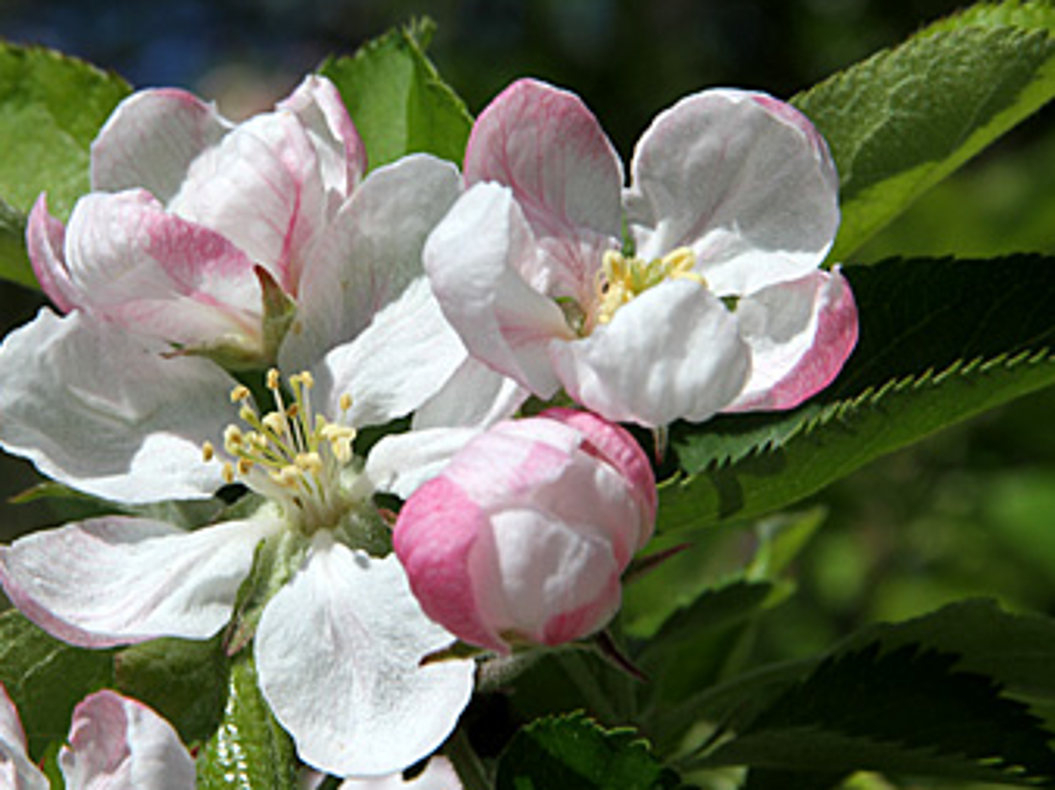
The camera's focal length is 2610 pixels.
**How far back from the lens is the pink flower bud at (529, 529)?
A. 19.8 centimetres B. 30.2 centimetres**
A

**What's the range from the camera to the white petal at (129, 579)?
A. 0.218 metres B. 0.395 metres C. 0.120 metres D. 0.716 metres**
A

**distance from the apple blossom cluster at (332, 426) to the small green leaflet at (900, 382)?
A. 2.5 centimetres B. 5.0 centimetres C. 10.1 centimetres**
B

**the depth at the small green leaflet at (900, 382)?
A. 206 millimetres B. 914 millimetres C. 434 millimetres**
A

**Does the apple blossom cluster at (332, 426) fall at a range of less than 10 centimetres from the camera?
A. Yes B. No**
B

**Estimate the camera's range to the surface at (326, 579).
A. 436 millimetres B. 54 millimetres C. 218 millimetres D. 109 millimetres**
C

